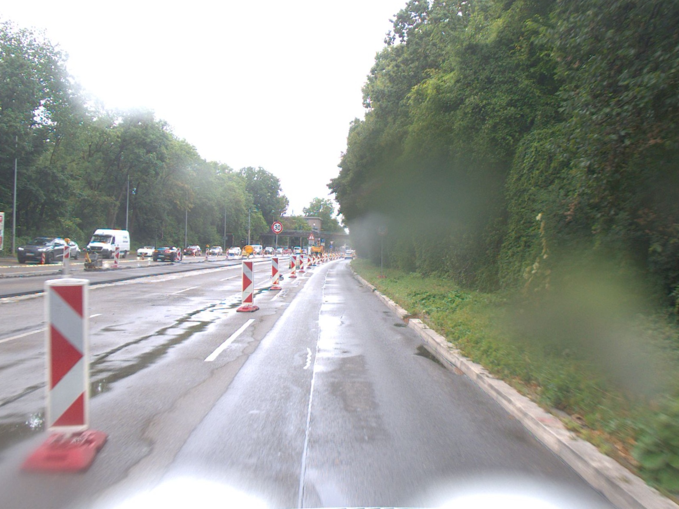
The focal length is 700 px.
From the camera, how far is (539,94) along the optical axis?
66.2 ft

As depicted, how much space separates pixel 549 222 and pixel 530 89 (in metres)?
5.99

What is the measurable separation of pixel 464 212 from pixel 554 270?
5883 millimetres

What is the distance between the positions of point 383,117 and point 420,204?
685cm

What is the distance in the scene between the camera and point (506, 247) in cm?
1970

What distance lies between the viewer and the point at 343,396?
7.42m

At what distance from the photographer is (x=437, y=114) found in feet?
70.8

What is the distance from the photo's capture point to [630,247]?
14050 millimetres

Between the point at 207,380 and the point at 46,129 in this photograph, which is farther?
the point at 46,129

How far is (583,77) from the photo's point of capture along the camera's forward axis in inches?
502

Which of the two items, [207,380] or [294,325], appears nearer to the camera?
[207,380]

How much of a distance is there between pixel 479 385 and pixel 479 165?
13016 mm

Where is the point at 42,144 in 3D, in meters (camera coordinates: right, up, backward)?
(-23.22, 8.19, -54.54)

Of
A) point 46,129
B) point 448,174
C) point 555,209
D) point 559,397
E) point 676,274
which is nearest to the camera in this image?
point 559,397

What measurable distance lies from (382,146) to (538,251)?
29355 millimetres

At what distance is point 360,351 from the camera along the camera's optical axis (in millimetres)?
10953

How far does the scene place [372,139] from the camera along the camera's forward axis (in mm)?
47611

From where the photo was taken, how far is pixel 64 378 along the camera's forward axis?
517cm

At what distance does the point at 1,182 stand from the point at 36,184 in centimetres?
458

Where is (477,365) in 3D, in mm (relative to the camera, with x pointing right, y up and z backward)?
(1756, -1347, -8846)

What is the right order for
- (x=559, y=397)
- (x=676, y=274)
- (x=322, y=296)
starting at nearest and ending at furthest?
(x=559, y=397) → (x=676, y=274) → (x=322, y=296)

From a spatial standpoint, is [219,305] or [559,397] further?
[219,305]

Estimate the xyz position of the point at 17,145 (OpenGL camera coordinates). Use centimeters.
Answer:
(-2240, 722, -4857)
